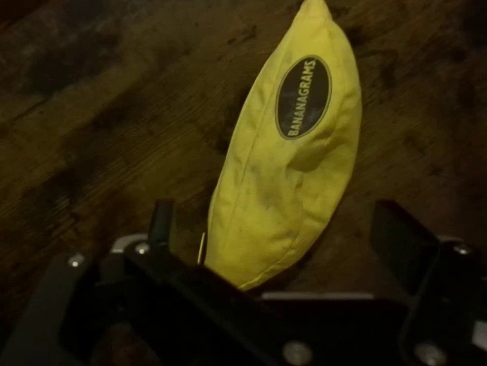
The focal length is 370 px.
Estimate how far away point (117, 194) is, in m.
0.274
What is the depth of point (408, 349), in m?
0.071
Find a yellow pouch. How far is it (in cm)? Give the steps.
Pixel: (292, 149)
Endpoints: (235, 128), (352, 168)
Apparent size = √((352 − 235)² + (168 − 128)²) = 124 px
Actual size ≈ 8.1 cm
Depth = focal length × actual size ÷ apparent size = 370 × 8.1 ÷ 124 = 24.2 cm
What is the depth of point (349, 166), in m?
0.245
